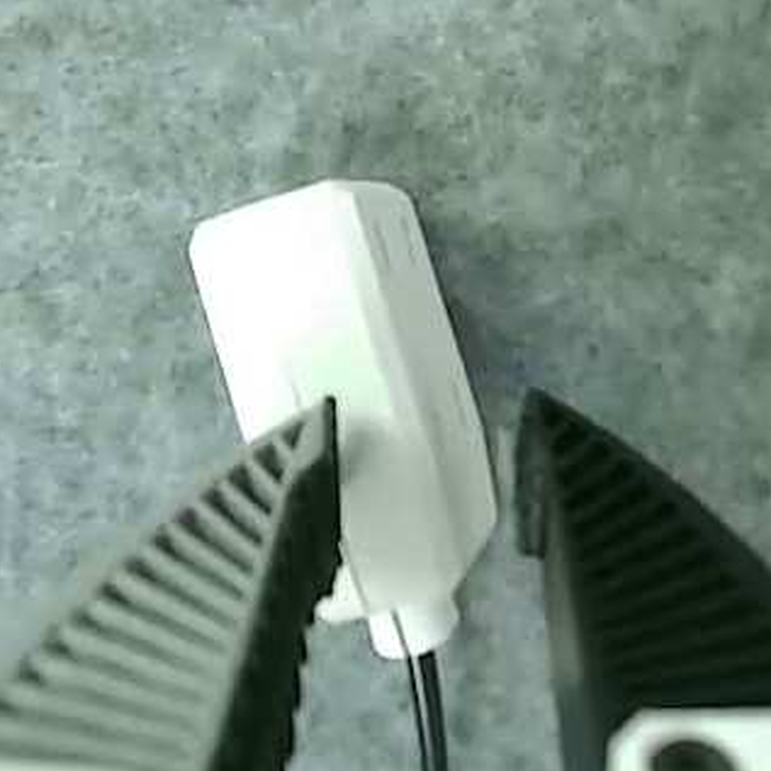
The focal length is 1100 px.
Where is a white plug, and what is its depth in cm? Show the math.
Pixel: (324, 305)
Endpoints: (289, 192), (428, 650)
Span in pixels = sqrt((428 - 289)**2 + (650 - 192)**2) = 479 px
Real span ~ 5.9 cm
Depth = focal length * real span / span in pixels = 1100 * 5.9 / 479 = 13.5 cm
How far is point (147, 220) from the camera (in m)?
0.153
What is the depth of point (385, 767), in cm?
14.9
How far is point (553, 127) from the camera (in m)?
0.151
